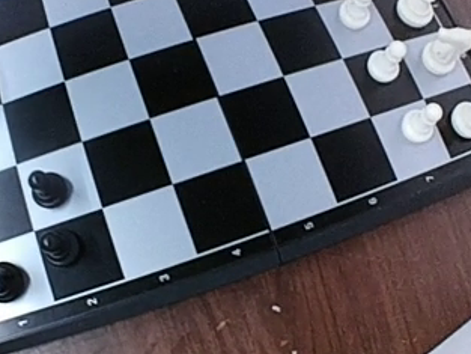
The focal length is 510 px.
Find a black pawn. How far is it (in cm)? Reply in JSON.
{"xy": [3, 279], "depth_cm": 20.0}
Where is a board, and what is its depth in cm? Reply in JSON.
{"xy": [160, 48], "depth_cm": 23.3}
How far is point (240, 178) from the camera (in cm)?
21.7
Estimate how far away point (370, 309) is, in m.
0.218
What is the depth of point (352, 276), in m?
0.222
